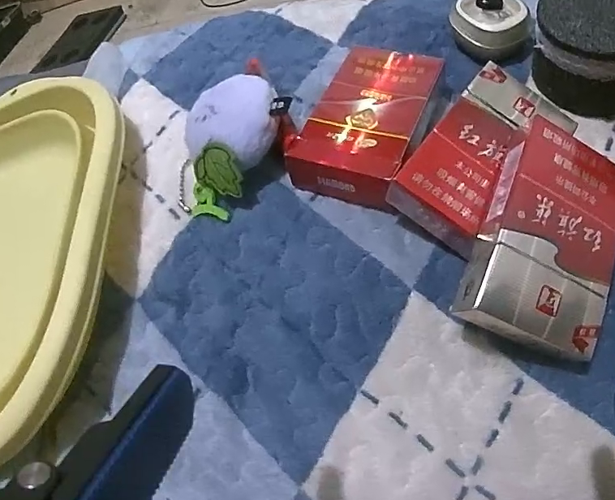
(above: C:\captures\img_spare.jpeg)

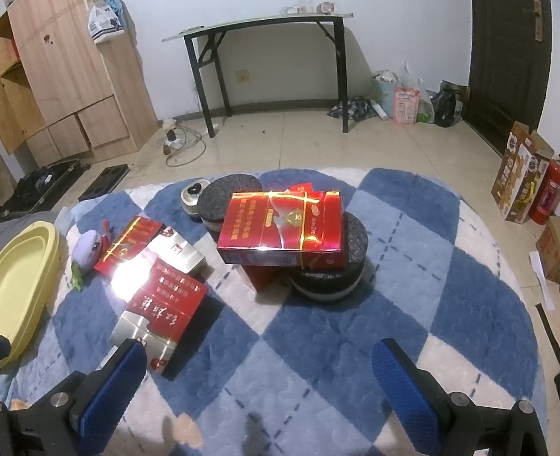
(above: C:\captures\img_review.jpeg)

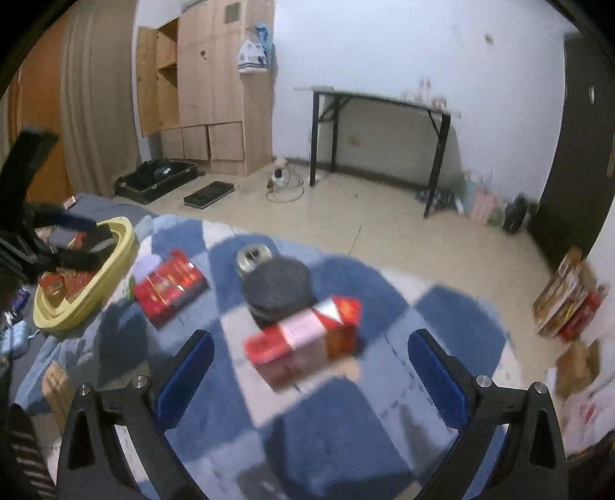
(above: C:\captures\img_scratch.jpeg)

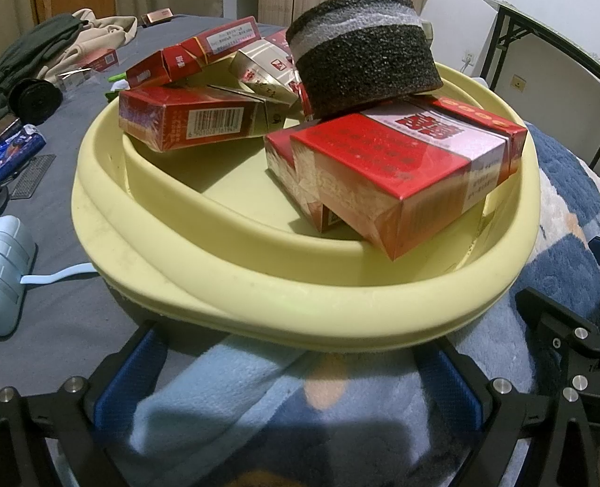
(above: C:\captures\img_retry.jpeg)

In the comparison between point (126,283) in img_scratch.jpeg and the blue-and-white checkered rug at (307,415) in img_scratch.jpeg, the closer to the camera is the blue-and-white checkered rug at (307,415) in img_scratch.jpeg.
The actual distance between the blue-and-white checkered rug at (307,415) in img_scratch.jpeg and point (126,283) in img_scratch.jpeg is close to 0.352 meters.
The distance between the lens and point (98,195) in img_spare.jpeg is 0.252 meters.
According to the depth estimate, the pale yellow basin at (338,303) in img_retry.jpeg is 0.063 meters from the camera.
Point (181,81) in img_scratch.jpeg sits 1.412 meters from the camera.
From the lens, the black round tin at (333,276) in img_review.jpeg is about 0.211 meters away.
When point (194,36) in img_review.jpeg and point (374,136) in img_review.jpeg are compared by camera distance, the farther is point (374,136) in img_review.jpeg.
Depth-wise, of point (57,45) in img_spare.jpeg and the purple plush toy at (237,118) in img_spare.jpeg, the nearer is the purple plush toy at (237,118) in img_spare.jpeg.
